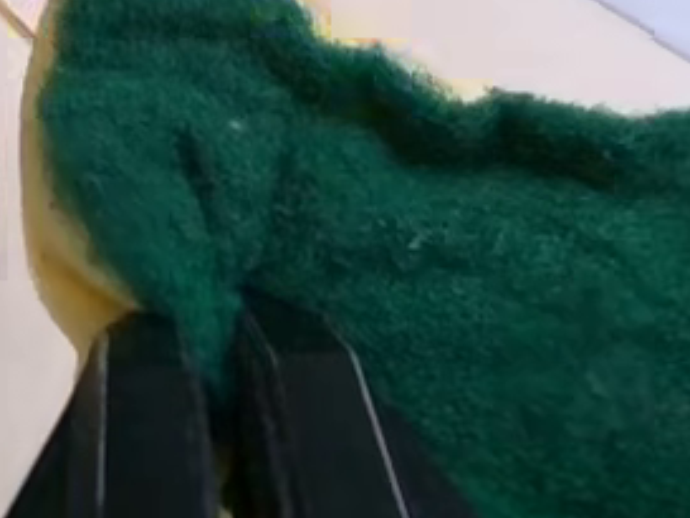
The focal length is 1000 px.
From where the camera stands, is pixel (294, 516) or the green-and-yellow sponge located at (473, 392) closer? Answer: pixel (294, 516)
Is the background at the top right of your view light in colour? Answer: Yes, the background there is light in colour.
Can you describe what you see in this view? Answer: A fuzzy dark green item with a smoother yellow side fills most of the view. My two black gripper fingers reach up from the bottom and pinch part of it. Behind it is a pale surface.
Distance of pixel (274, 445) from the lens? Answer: 72 millimetres
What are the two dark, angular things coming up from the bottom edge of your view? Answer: They are the fingers of my gripper.
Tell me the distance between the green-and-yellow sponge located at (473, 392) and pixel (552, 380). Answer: 7 millimetres
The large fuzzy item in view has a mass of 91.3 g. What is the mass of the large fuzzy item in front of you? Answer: Its mass is 91.3 g.
